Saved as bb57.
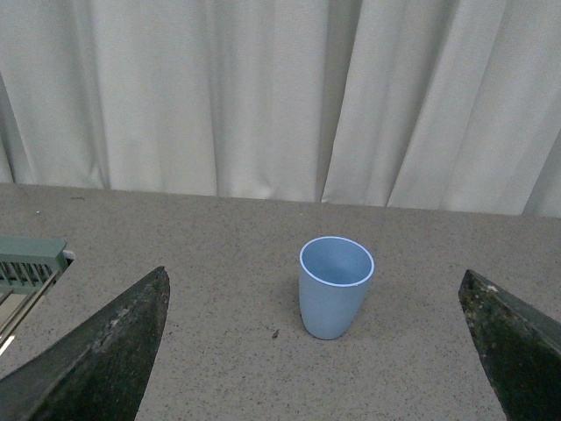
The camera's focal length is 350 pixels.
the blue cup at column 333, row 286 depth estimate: 34.3 centimeters
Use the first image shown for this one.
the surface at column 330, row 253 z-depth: 41.7 centimeters
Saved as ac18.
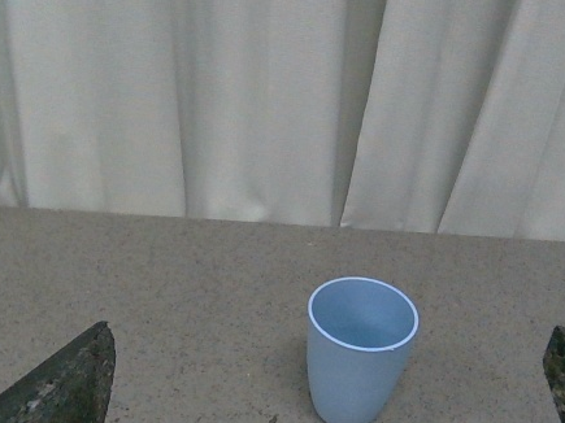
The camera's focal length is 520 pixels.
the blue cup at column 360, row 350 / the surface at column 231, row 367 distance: 15.8 centimeters
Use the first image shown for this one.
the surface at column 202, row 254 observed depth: 53.1 centimeters
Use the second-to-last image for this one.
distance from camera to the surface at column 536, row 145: 59.9 centimeters
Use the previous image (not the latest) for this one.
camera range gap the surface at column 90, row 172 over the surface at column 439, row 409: 32.9 centimeters
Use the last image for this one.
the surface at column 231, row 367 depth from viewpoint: 45.4 centimeters
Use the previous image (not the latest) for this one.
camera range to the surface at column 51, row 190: 66.1 centimeters
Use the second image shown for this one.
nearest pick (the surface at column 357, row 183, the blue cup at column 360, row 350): the blue cup at column 360, row 350
